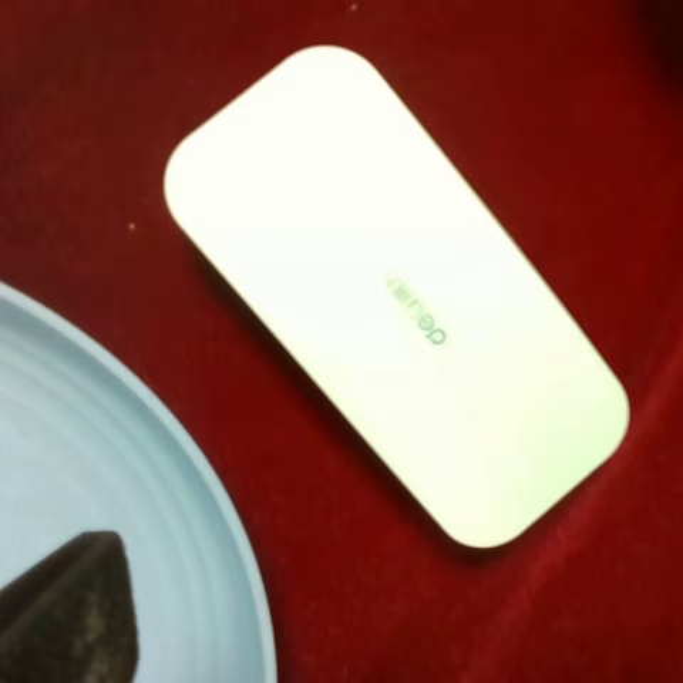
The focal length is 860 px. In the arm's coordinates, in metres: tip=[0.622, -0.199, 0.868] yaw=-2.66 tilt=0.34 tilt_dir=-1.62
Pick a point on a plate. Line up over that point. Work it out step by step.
Plate: pixel (96, 456)
Spot straight below the gripper: (388, 428)
Error right in the picture ≈ -0.070 m
Error up in the picture ≈ -0.009 m
Picture right, in the arm's axes = (cos(yaw), sin(yaw)) = (cos(-2.66), sin(-2.66)) = (-0.886, -0.463)
Picture up, in the arm's axes = (-sin(yaw), cos(yaw)) = (0.463, -0.886)
Move = error right * picture right + error up * picture up = -0.070 * (-0.886, -0.463) + (-0.009) * (0.463, -0.886) = (0.058, 0.040) m
Goal = tip + move = (0.622, -0.199) + (0.058, 0.040) = (0.680, -0.159) m
Length of the move = sqrt(0.058^2 + 0.040^2) = 0.070 m
Lined up already (within 0.02 m)? 0.070 >= 0.02, so no
